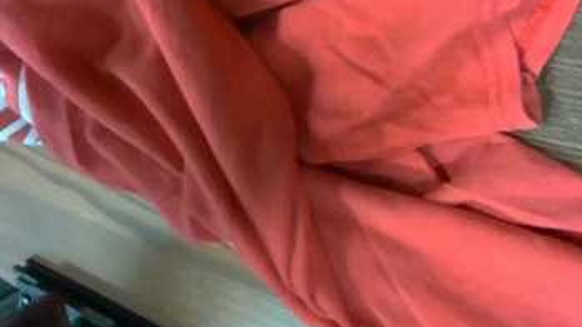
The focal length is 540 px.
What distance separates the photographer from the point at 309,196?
0.28 meters

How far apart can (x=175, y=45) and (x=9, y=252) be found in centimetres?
48.5

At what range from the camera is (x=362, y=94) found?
0.845 feet

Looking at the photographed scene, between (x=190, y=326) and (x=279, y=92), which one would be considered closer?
(x=279, y=92)

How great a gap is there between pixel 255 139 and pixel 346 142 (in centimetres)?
4.5

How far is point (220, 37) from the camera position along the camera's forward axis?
267 millimetres

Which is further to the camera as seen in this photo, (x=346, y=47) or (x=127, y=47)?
(x=127, y=47)

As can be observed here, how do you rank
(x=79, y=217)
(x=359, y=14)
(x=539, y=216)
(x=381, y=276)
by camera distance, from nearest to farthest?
(x=539, y=216) → (x=359, y=14) → (x=381, y=276) → (x=79, y=217)

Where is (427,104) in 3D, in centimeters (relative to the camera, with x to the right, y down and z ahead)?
(6.2, -2.7, 24.0)

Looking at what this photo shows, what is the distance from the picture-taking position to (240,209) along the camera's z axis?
27.1 cm

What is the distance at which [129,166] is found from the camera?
299 millimetres

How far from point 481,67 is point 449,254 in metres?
0.09

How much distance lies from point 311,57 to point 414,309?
5.37 inches

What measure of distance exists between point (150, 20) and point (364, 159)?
4.83 inches

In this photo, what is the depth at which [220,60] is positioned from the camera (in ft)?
0.86

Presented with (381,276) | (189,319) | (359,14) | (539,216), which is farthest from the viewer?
(189,319)

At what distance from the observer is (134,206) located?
0.44 meters

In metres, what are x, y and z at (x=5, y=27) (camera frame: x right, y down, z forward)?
(-0.144, -0.069, 0.283)

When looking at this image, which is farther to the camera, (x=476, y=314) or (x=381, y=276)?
(x=381, y=276)

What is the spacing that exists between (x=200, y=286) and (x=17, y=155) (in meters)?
0.24

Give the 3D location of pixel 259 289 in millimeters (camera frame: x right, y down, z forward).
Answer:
(-21, 87, 385)

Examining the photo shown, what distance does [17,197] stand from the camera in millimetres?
568

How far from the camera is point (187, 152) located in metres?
0.27
